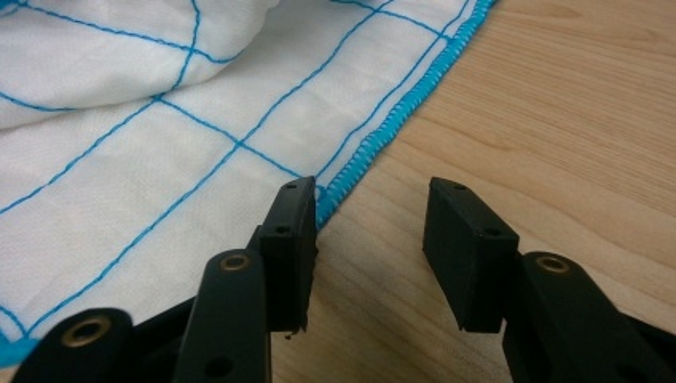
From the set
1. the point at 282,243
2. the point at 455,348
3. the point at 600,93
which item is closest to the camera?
the point at 282,243

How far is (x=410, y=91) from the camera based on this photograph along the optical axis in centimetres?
14.3

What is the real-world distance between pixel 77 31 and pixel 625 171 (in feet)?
0.792

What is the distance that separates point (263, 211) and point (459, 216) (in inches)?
2.71

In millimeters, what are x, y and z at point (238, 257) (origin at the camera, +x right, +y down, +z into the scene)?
(-21, 14, 72)

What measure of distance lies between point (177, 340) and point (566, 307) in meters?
0.067

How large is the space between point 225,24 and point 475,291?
14.8 cm

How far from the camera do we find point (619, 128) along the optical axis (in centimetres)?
13.1

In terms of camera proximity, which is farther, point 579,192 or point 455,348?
point 579,192

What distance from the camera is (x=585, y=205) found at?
0.380ft

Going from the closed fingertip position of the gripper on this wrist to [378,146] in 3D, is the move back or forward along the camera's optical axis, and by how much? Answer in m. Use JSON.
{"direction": "forward", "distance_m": 0.018}

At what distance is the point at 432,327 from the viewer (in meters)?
0.099

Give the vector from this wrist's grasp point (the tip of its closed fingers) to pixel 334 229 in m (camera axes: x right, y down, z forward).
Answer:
(-0.010, 0.006, 0.003)

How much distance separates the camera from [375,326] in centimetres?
10.0

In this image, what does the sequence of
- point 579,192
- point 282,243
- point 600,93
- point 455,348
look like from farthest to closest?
point 600,93, point 579,192, point 455,348, point 282,243

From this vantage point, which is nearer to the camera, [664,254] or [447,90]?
[664,254]

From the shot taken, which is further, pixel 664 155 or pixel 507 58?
pixel 507 58

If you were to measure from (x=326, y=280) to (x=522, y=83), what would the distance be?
0.377 feet

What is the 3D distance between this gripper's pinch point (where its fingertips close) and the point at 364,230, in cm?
0.7

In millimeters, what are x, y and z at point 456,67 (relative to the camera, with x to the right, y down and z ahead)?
(52, -54, 150)

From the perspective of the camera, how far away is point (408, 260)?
0.357 feet

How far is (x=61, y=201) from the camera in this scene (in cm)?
12.5

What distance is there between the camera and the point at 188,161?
131 millimetres

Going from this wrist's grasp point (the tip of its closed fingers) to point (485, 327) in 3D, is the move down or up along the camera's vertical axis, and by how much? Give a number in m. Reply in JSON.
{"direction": "down", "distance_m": 0.021}

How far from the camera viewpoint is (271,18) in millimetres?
173

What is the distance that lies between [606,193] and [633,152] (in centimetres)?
2.4

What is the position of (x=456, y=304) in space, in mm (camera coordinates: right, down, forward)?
(25, 24, 73)
